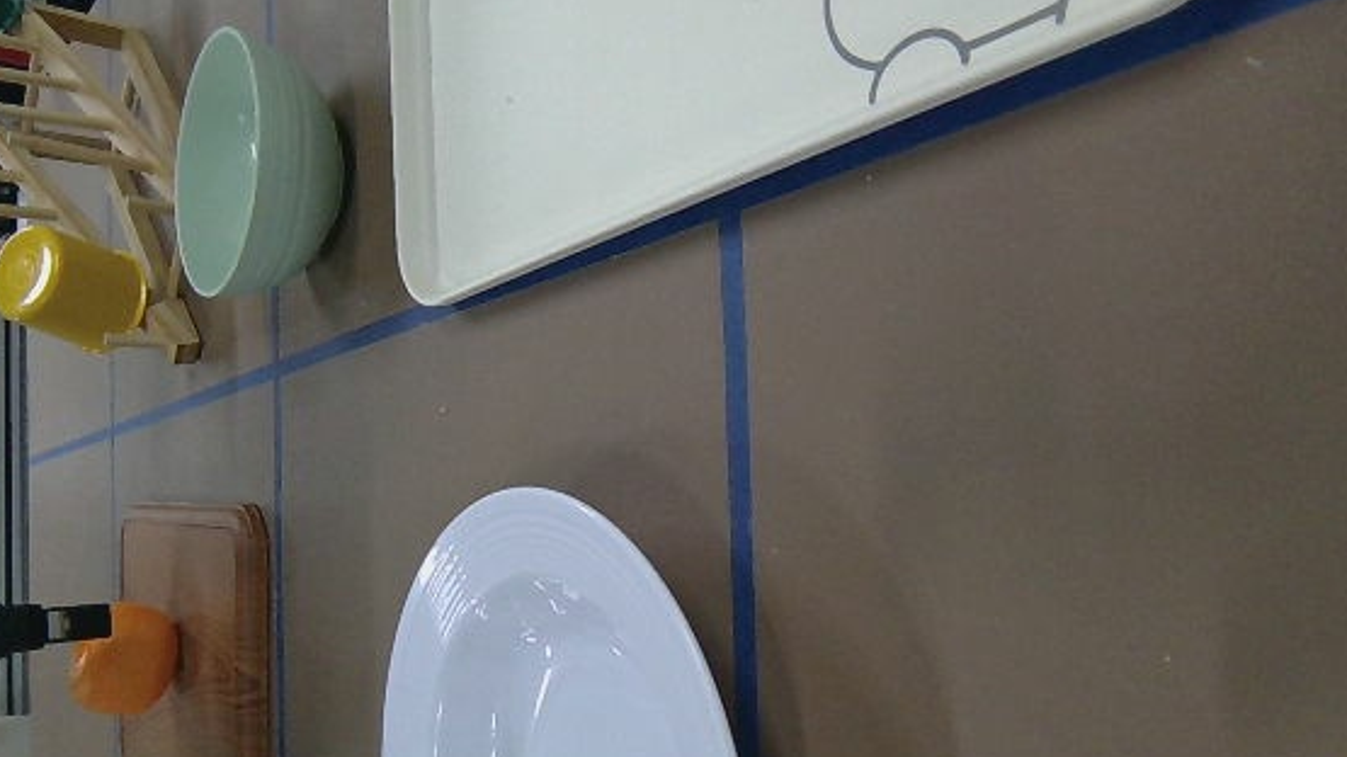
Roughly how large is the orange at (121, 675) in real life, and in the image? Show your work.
Physical size ≈ 7.5 cm
Edge pixels: (114, 714), (136, 605)
Size in the image = √((136 - 114)² + (714 - 605)²) = 111 px
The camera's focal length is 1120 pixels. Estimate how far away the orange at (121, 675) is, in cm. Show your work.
Depth = focal length · physical size / size in the image = 1120 · 7.5 / 111 = 75.7 cm
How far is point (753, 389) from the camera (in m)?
0.341
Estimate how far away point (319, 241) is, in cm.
57.8
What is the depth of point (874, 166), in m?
0.304
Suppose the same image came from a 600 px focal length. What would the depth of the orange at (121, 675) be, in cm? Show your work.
Depth = focal length · physical size / size in the image = 600 · 7.5 / 111 = 40.5 cm
